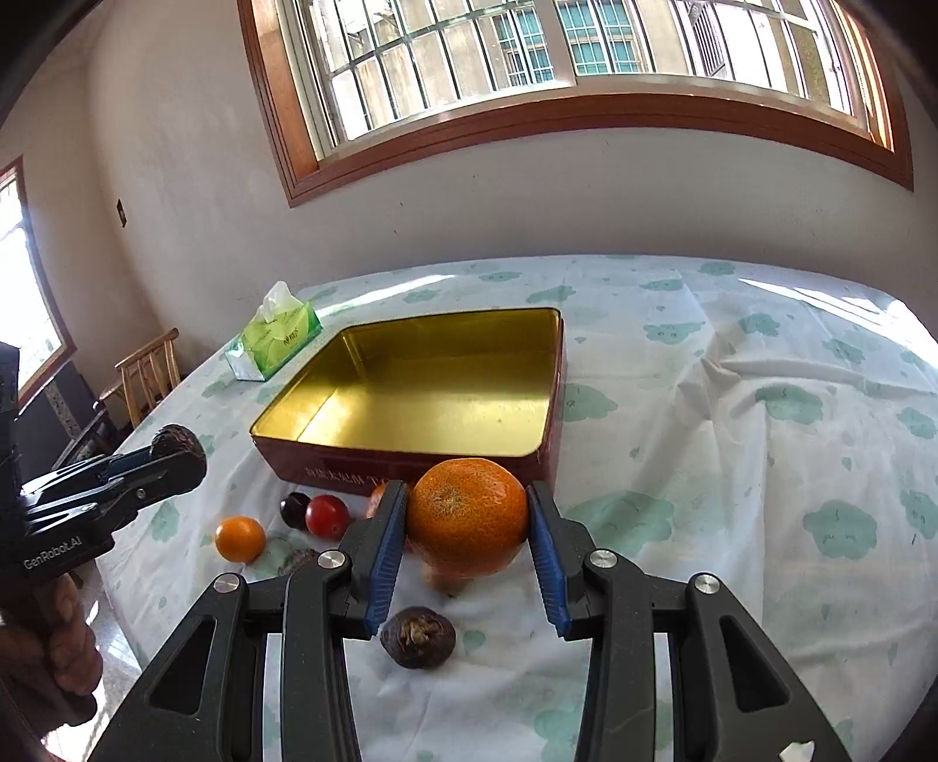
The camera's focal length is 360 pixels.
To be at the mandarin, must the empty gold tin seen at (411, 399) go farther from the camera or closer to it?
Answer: Closer.
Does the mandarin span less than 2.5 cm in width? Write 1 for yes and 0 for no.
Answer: 0
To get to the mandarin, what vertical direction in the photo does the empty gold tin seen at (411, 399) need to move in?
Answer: Down.
